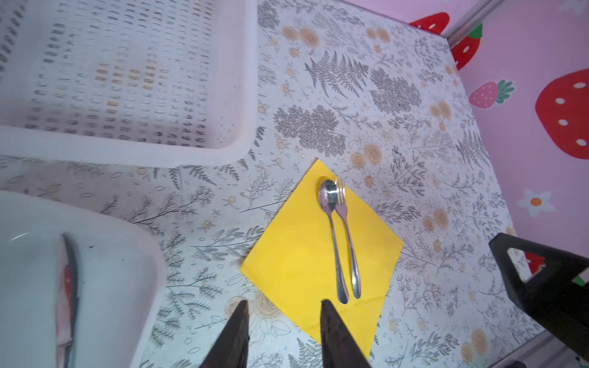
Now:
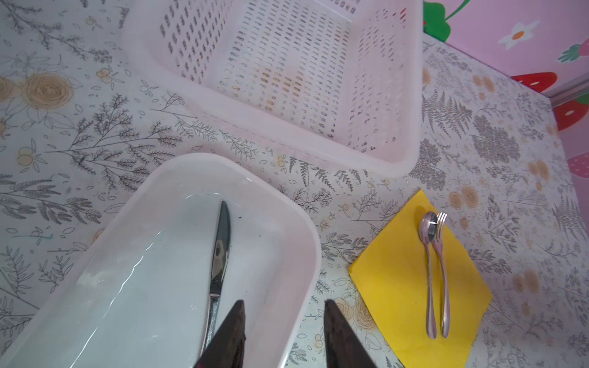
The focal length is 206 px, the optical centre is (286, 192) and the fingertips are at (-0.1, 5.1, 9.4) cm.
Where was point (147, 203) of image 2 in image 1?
out of view
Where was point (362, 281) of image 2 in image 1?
[259, 271]
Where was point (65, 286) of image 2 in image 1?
out of view
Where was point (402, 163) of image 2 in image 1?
[234, 147]
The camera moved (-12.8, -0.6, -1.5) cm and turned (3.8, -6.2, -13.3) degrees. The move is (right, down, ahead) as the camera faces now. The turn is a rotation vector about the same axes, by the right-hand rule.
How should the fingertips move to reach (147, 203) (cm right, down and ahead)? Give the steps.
Match in image 1: out of view, so can't triangulate
Depth by eye ≈ 17.5 cm
Right of the camera = (x - centre x) * depth / focal length = (147 - 286) * 17.5 / 206 = -11.8 cm
Down from the camera = (y - centre y) * depth / focal length = (203 - 192) * 17.5 / 206 = 0.9 cm
Offset = (right, down, depth) - fingertips = (-11.8, 0.9, 17.5) - (-0.1, 5.1, 9.4) = (-11.7, -4.2, 8.1) cm
Between the fingers? no
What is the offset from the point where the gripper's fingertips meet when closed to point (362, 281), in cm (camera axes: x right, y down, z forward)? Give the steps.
Match in image 1: (259, 271)
Lens distortion: small
With the camera's turn undone = (259, 271) rotated by (-3.8, 6.2, 13.3) degrees = (262, 280)
Disparity in x = 262 - 362 = -100 px
Pixels from centre = 262 - 286 = -24 px
Depth = (focal length * move right - pixels from centre * move ahead) / disparity = (206 * (-12.8) - (-24) * (-1.5)) / (-100) = (-2636.8 - 36) / (-100) = -2672.8 / (-100) = 26.7 cm
Right of the camera ≈ 10.0 cm
Down from the camera ≈ 10.8 cm
Offset = (right, down, depth) - fingertips = (10.0, 10.8, 26.7) - (-0.1, 5.1, 9.4) = (10.1, 5.7, 17.3) cm
Between the fingers? no
